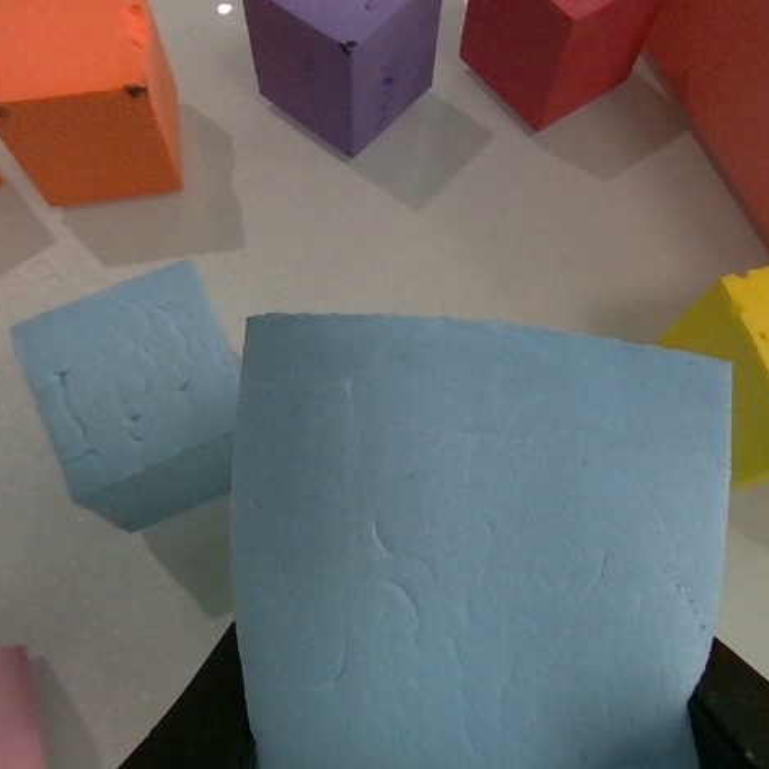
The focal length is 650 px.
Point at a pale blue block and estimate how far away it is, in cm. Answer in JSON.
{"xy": [481, 556], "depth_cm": 6.8}
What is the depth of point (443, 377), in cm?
7.2
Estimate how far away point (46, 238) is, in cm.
28.2
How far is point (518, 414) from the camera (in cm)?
7.1
